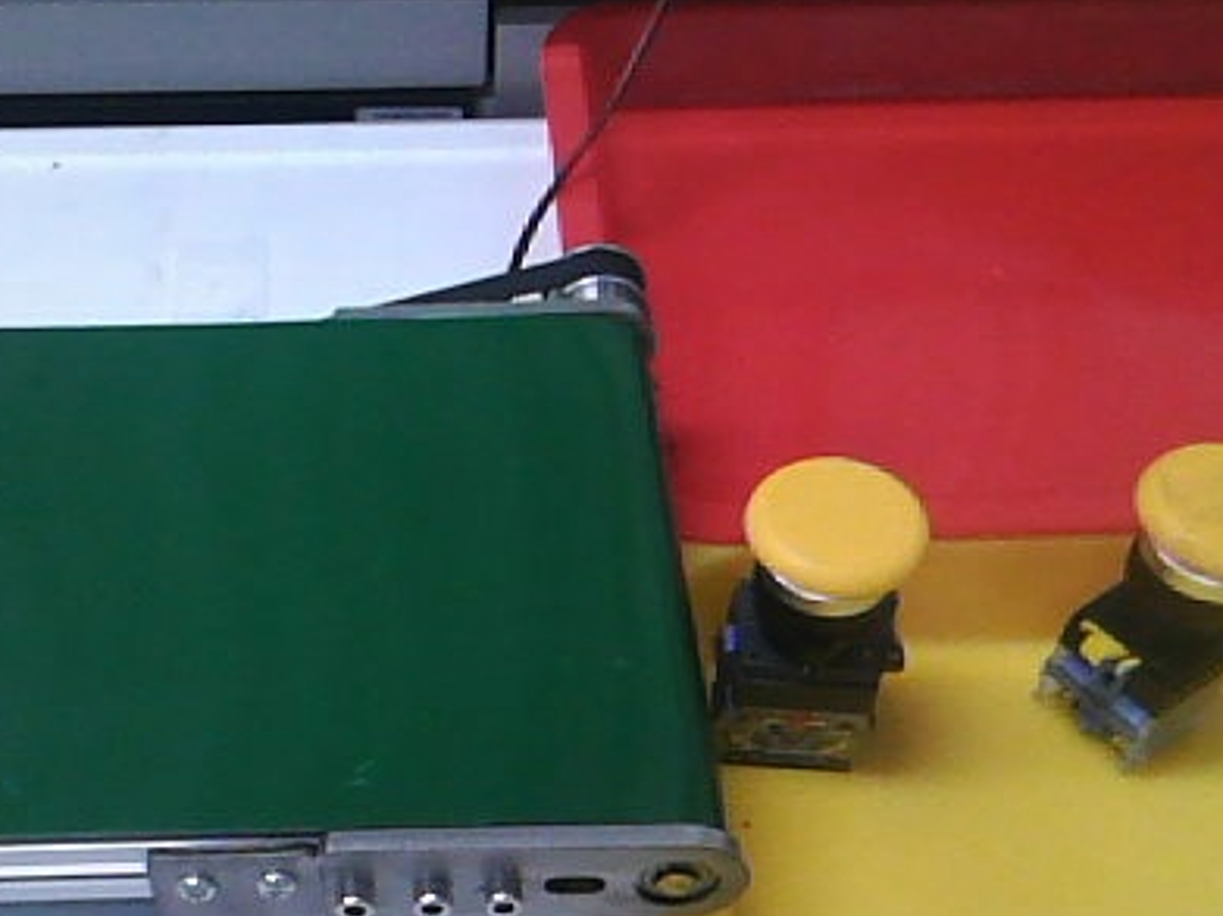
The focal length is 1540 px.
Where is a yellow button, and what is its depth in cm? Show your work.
Pixel: (836, 526)
Endpoints: (744, 521), (928, 535)
Apparent size = sqrt((928 - 744)^2 + (535 - 521)^2) = 185 px
True size ≈ 3.7 cm
Depth = focal length * true size / apparent size = 1540 * 3.7 / 185 = 30.8 cm
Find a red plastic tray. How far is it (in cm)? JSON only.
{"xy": [1005, 245], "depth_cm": 50.4}
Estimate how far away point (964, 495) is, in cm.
43.4
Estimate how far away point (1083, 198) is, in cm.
51.8
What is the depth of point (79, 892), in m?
0.299
